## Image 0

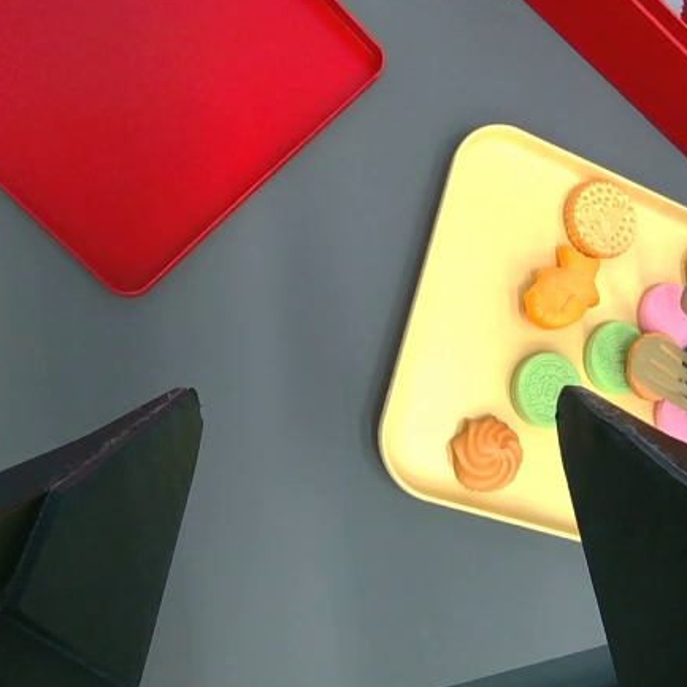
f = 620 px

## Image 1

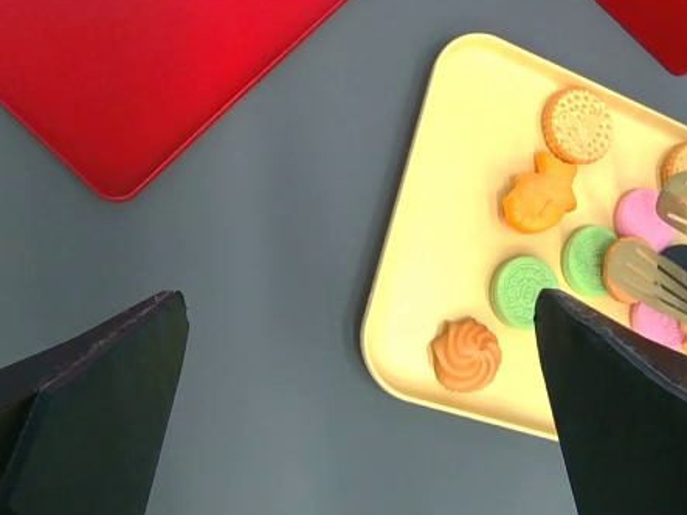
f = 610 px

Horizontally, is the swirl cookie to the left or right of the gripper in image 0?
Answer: right
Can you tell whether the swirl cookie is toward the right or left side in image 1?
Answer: right
